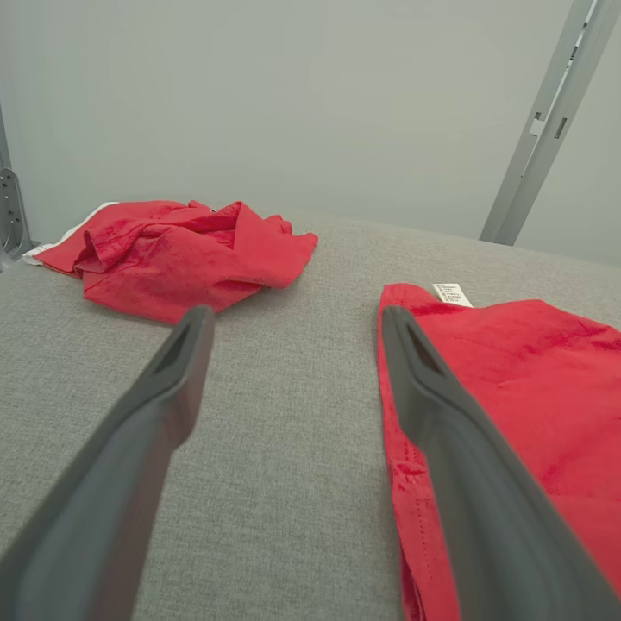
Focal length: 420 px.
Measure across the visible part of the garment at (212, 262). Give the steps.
True span ≈ 23.1 cm
Edge pixels: (42, 262), (306, 262)
Span in pixels = 306 − 42 = 264 px
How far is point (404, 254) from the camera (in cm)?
44.8
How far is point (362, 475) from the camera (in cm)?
23.0
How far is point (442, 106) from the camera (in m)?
0.728
